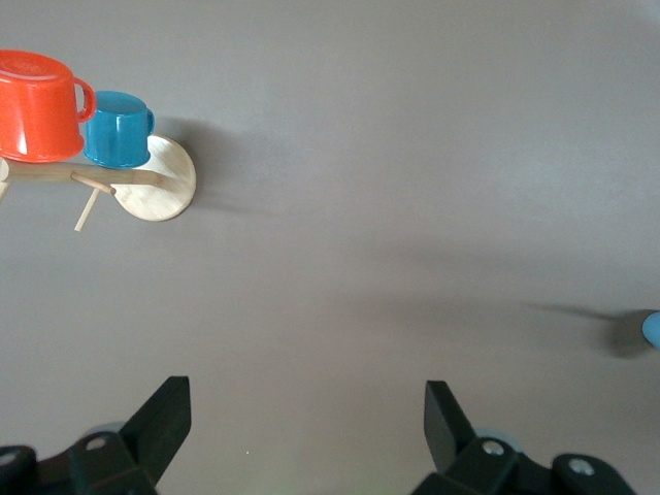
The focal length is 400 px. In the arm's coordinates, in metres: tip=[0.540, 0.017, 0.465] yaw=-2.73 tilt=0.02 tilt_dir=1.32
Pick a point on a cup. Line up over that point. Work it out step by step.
Cup: at (39, 113)
Where the gripper would land: (331, 259)
Offset right in the image ≈ -0.235 m
Offset up in the image ≈ 0.162 m
Image right, in the arm's axes = (cos(yaw), sin(yaw)) = (cos(-2.73), sin(-2.73)) = (-0.916, -0.400)
Image up, in the arm's axes = (-sin(yaw), cos(yaw)) = (0.400, -0.916)
Move = offset right × image right + offset up × image up = -0.235 × (-0.916, -0.400) + 0.162 × (0.400, -0.916) = (0.280, -0.054) m
Goal = tip + move = (0.540, 0.017) + (0.280, -0.054) = (0.820, -0.037) m
Length of the move = √(0.280² + (-0.054)²) = 0.285 m
Already lined up (within 0.02 m)? 0.285 ≥ 0.02, so no
